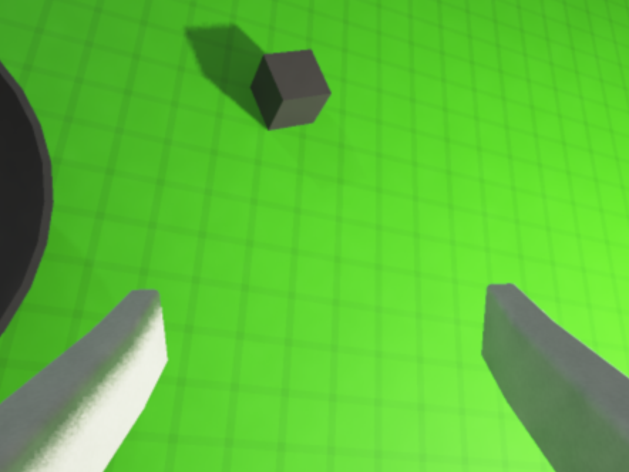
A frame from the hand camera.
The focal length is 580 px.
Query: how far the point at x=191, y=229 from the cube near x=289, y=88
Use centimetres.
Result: 8.5 cm.
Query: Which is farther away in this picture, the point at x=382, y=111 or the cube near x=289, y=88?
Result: The point at x=382, y=111.
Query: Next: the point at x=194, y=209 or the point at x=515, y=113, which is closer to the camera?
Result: The point at x=194, y=209.
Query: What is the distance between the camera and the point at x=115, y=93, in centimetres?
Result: 28.9 cm.
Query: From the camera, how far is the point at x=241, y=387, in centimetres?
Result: 25.4 cm.
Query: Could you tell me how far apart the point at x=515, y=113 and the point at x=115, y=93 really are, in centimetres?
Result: 25.0 cm.
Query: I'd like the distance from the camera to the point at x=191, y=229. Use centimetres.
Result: 27.5 cm.
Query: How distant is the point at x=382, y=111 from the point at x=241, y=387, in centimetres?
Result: 18.1 cm.
